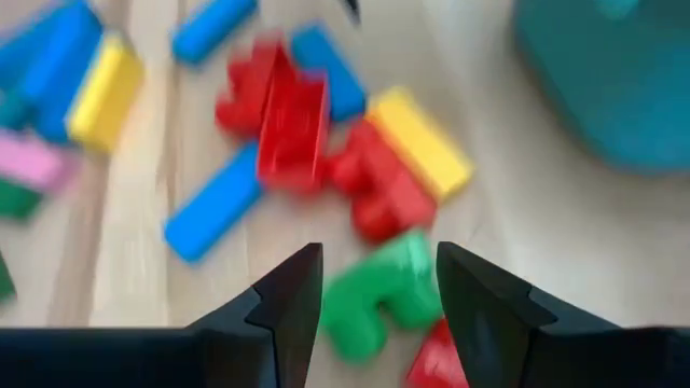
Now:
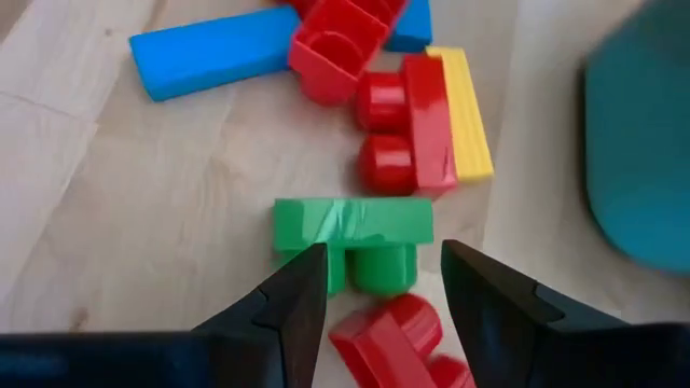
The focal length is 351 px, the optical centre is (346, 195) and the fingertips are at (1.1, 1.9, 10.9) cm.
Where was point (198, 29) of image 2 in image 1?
[200, 197]
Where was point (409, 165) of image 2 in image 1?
[390, 208]
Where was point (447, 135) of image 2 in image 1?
[411, 165]
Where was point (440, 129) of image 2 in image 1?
[401, 166]
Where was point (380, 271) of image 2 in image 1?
[410, 308]
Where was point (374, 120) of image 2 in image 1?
[346, 188]
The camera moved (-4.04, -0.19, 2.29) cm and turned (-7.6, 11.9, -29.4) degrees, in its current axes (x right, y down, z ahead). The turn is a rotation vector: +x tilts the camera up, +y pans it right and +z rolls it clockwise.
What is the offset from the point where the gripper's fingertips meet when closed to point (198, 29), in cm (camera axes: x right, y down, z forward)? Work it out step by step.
Same point in image 1: (200, 197)
Lens distortion: small
Corrected for the turn = (200, 197) rotated by (7.6, -11.9, 29.4) degrees = (137, 47)
Parallax in x = 137 - 198 = -61 px
Pixels from centre = 137 - 346 = -209 px
Depth = (focal length × move right - pixels from centre × move ahead) / parallax = (351 × (-4.04) - (-209) × 2.29) / (-61) = (-1418.04 - (-478.61)) / (-61) = -939.43 / (-61) = 15.4 cm
Right of the camera = (x - centre x) × depth / focal length = (198 - 346) × 15.4 / 351 = -6.5 cm
Down from the camera = (y - centre y) × depth / focal length = (29 - 195) × 15.4 / 351 = -7.3 cm
Offset = (right, down, depth) - fingertips = (-6.5, -7.3, 15.4) - (1.1, 1.9, 10.9) = (-7.6, -9.2, 4.5) cm
Between the fingers? no
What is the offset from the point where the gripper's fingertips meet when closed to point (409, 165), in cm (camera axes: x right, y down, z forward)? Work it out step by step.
Same point in image 1: (390, 208)
Lens distortion: small
Corrected for the turn = (390, 208) rotated by (7.6, -11.9, 29.4) degrees = (320, 165)
Parallax in x = 320 - 409 = -89 px
Pixels from centre = 320 - 346 = -26 px
Depth = (focal length × move right - pixels from centre × move ahead) / parallax = (351 × (-4.04) - (-26) × 2.29) / (-89) = (-1418.04 - (-59.54)) / (-89) = -1358.5 / (-89) = 15.3 cm
Right of the camera = (x - centre x) × depth / focal length = (409 - 346) × 15.3 / 351 = 2.7 cm
Down from the camera = (y - centre y) × depth / focal length = (165 - 195) × 15.3 / 351 = -1.3 cm
Offset = (right, down, depth) - fingertips = (2.7, -1.3, 15.3) - (1.1, 1.9, 10.9) = (1.6, -3.2, 4.4) cm
Between the fingers? no
